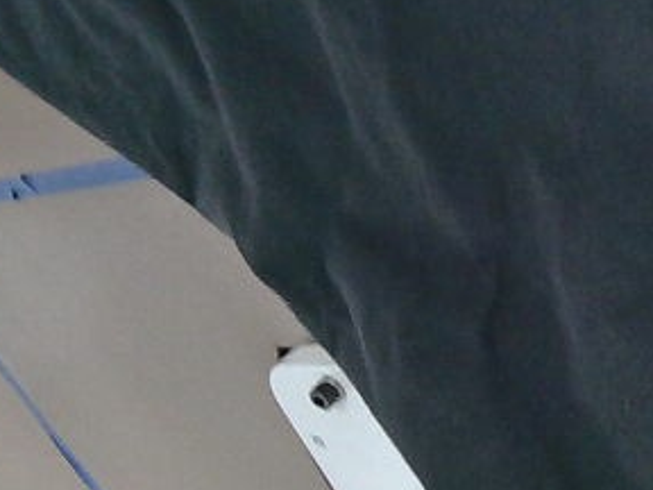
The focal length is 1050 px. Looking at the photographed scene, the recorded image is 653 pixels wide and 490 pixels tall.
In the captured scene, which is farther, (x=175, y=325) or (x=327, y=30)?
(x=175, y=325)

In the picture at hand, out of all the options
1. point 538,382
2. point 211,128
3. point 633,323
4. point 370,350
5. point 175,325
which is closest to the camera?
point 633,323

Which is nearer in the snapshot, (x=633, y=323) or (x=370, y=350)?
(x=633, y=323)

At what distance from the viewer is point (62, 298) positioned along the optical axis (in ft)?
1.693

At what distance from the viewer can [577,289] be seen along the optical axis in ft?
0.879

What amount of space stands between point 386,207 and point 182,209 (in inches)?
4.63

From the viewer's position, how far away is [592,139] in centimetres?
25.3

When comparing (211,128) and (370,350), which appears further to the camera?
(211,128)

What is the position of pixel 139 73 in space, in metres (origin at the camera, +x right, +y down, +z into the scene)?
(-0.058, -0.054, 0.350)

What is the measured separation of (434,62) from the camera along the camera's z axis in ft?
0.892

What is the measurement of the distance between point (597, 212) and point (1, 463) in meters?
0.585

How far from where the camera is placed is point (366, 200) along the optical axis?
0.316m

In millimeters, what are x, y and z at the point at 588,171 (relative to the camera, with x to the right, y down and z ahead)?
(65, -19, 257)

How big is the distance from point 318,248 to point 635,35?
0.430 feet

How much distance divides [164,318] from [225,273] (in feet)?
0.215

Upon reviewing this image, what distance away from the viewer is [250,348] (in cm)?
43.5

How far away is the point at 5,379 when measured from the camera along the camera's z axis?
63.3 cm

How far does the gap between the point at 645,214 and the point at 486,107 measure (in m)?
0.050

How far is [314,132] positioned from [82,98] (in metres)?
0.098

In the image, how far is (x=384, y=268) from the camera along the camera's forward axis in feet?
1.034

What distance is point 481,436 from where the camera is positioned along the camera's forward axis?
0.948ft

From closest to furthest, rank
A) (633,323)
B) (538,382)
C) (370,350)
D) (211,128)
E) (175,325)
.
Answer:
(633,323) → (538,382) → (370,350) → (211,128) → (175,325)

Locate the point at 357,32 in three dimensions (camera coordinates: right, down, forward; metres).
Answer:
(0.009, -0.056, 0.284)
